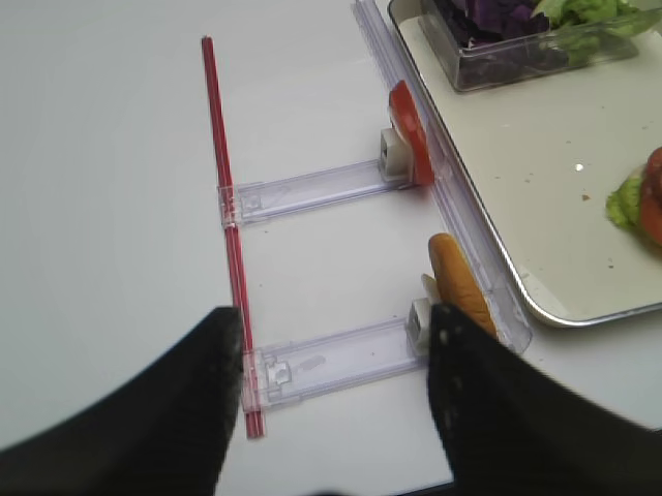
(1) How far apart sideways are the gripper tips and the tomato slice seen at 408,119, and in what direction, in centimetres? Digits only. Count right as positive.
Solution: 5.6
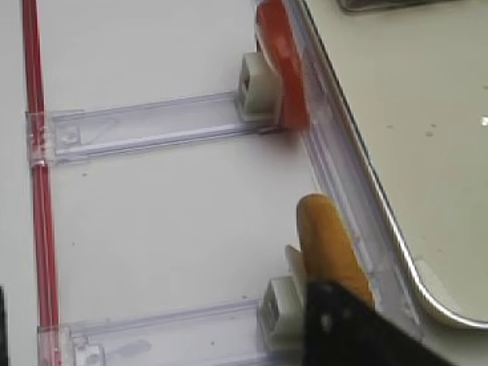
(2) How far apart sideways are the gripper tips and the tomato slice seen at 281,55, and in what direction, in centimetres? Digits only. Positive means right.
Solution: 7.3
